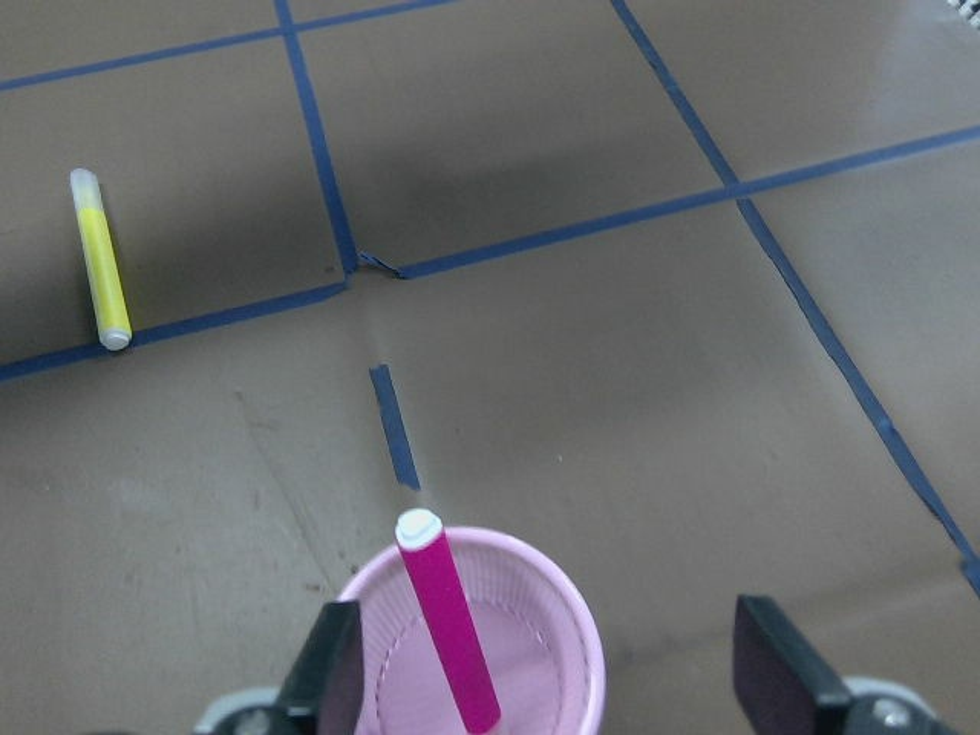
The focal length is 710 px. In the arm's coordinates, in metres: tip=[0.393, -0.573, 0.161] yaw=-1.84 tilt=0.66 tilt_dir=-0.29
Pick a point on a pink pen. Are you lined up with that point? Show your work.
Pink pen: at (423, 544)
Spot straight below the gripper: (523, 711)
Gap right in the image ≈ -0.032 m
Gap up in the image ≈ 0.035 m
Image right, in the arm's axes = (cos(yaw), sin(yaw)) = (cos(-1.84), sin(-1.84)) = (-0.266, -0.964)
Image up, in the arm's axes = (-sin(yaw), cos(yaw)) = (0.964, -0.266)
Move = gap right · image right + gap up · image up = -0.032 · (-0.266, -0.964) + 0.035 · (0.964, -0.266) = (0.042, 0.022) m
New position = tip + move = (0.393, -0.573) + (0.042, 0.022) = (0.435, -0.551) m
Length of the move = √(0.042² + 0.022²) = 0.047 m
Lined up (within 0.02 m)? 0.047 ≥ 0.02, so no
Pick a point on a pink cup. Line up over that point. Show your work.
Pink cup: at (532, 619)
Spot straight below the gripper: (523, 711)
Gap right in the image ≈ 0.004 m
Gap up in the image ≈ 0.028 m
Image right, in the arm's axes = (cos(yaw), sin(yaw)) = (cos(-1.84), sin(-1.84)) = (-0.266, -0.964)
Image up, in the arm's axes = (-sin(yaw), cos(yaw)) = (0.964, -0.266)
Move = gap right · image right + gap up · image up = 0.004 · (-0.266, -0.964) + 0.028 · (0.964, -0.266) = (0.026, -0.011) m
New position = tip + move = (0.393, -0.573) + (0.026, -0.011) = (0.419, -0.584) m
Length of the move = √(0.026² + (-0.011)²) = 0.028 m
Lined up before moving (within 0.02 m)? 0.028 ≥ 0.02, so no
